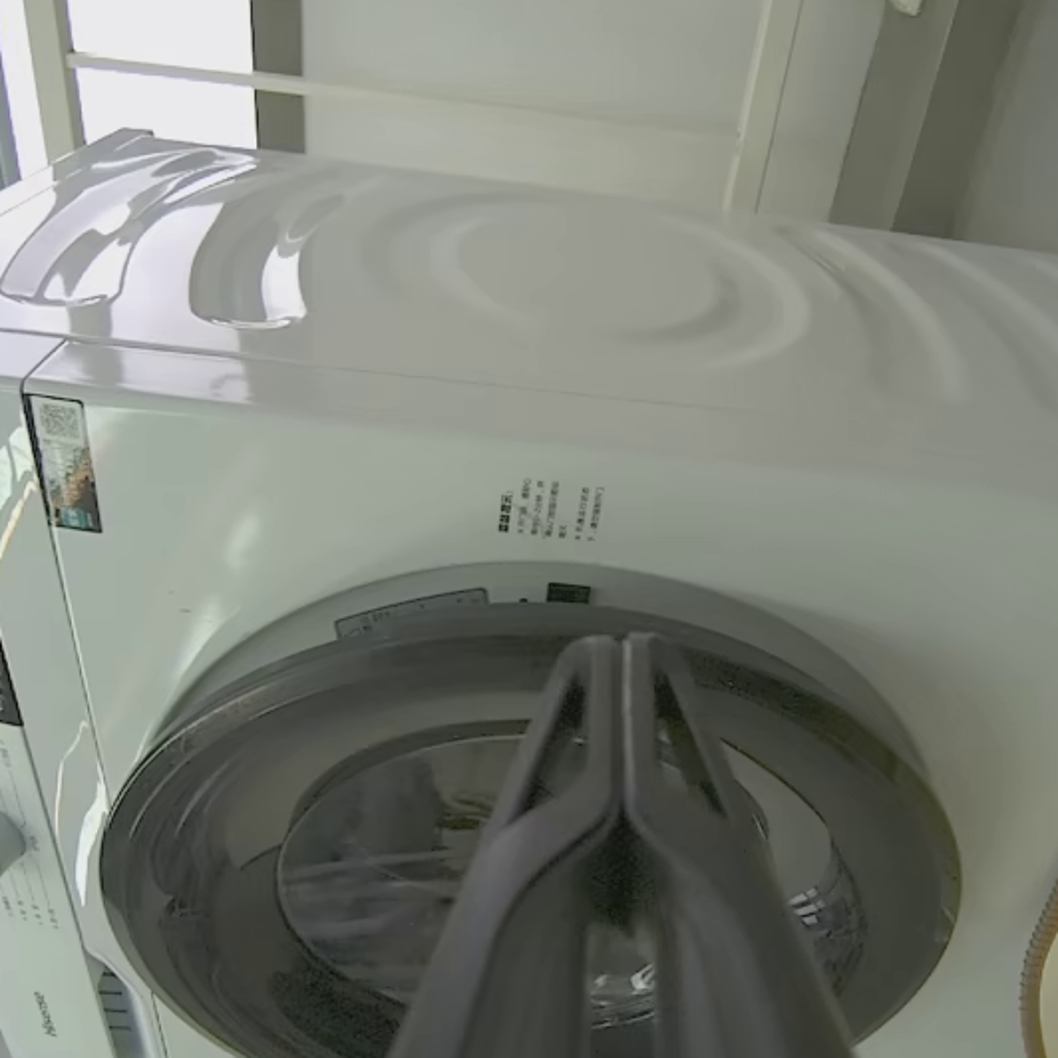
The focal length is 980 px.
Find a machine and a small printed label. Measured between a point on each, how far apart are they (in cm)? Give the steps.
Machine: pixel (277, 432), depth ≈ 42.0 cm
Small printed label: pixel (64, 466), depth ≈ 42.7 cm
Offset across the image ≈ 9.6 cm
Depth offset = 42.7 − 42.0 = 0.7 cm
Total distance = √(offset across the image² + depth offset²) = √(9.6² + 0.7²) = 9.6 cm
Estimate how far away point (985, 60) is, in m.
1.063
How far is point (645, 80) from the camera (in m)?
1.251
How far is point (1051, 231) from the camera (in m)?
0.948
